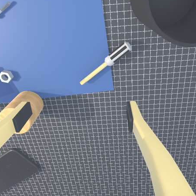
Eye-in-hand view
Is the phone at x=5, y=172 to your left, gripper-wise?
Yes.

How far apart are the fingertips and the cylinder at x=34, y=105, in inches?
5.8 inches.

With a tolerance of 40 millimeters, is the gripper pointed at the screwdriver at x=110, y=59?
Yes.

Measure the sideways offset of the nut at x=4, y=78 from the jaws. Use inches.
5.3 inches to the left.

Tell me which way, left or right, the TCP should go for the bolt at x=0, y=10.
Left.

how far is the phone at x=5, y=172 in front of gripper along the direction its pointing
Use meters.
0.129 meters.

